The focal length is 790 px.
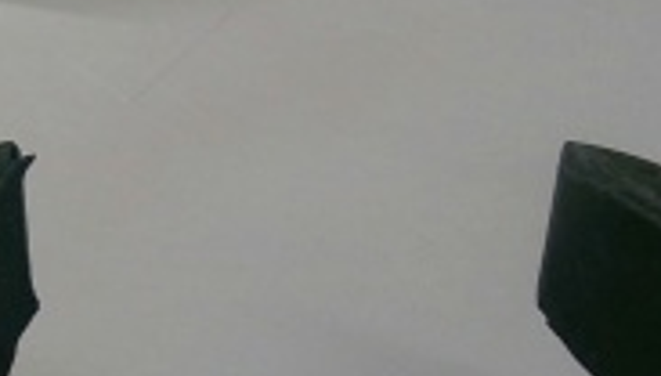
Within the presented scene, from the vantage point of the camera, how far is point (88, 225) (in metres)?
0.21

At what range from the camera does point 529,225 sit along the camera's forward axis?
0.677 ft

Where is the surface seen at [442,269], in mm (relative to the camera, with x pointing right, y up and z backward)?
(26, -19, -194)

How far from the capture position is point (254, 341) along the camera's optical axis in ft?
0.57

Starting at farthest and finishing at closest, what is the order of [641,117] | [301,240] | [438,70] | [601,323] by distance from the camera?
[438,70]
[641,117]
[301,240]
[601,323]

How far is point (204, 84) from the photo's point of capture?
0.27 m

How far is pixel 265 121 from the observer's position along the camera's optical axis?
24.9 cm

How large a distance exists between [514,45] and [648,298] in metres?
0.21

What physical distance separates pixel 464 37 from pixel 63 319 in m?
0.18

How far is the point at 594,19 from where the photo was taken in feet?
0.98

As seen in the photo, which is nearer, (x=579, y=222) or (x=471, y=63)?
(x=579, y=222)

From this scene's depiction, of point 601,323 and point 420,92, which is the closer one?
point 601,323

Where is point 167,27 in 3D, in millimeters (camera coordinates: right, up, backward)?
(-65, 64, -308)

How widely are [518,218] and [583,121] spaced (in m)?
0.05

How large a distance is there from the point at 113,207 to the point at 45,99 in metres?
0.07

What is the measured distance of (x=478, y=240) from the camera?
7.96 inches

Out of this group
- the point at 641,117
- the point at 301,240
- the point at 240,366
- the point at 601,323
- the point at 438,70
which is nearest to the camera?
the point at 601,323

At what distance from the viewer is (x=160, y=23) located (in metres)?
0.31

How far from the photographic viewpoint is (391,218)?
210 mm

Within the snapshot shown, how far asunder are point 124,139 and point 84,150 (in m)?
0.01

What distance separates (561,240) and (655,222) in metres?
0.02

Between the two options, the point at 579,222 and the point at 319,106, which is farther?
the point at 319,106

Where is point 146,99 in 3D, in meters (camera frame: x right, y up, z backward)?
(-0.063, 0.030, -0.263)
